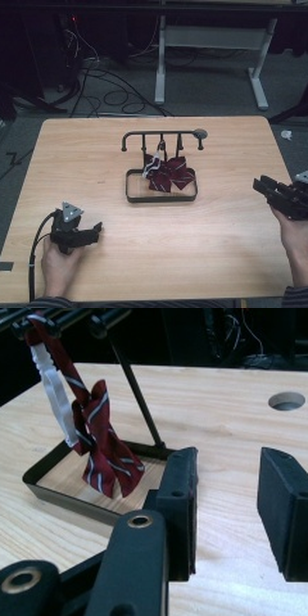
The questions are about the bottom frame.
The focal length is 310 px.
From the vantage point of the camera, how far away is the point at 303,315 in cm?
179.1

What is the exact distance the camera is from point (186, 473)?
0.285 feet

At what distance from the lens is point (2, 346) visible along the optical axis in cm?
125.8

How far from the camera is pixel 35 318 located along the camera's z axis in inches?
10.47

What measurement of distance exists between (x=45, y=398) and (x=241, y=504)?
48.7 cm

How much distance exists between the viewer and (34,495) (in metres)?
0.409

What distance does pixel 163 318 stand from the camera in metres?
1.451

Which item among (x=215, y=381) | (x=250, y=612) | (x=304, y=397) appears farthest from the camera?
(x=215, y=381)

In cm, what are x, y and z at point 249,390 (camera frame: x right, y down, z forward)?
(14.5, -10.9, 44.8)

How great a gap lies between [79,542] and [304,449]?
26.0cm

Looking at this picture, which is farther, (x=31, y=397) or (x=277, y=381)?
(x=31, y=397)

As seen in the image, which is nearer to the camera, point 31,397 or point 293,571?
point 293,571

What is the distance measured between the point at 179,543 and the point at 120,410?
0.459m

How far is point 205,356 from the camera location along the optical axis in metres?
1.663

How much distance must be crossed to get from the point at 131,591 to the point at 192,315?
164.8cm

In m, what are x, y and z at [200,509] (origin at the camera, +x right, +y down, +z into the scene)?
(0.047, 0.048, 0.304)

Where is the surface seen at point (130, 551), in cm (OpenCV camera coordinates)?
(-0.4, 1.8, 6.2)

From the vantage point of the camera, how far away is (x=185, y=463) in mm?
94

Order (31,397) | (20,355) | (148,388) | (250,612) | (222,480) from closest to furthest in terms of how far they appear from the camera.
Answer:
1. (250,612)
2. (222,480)
3. (148,388)
4. (31,397)
5. (20,355)

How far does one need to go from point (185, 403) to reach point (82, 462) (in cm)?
17.7

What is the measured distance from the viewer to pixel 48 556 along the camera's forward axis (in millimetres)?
324

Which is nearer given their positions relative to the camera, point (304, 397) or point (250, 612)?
point (250, 612)

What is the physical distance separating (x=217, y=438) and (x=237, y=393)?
111mm
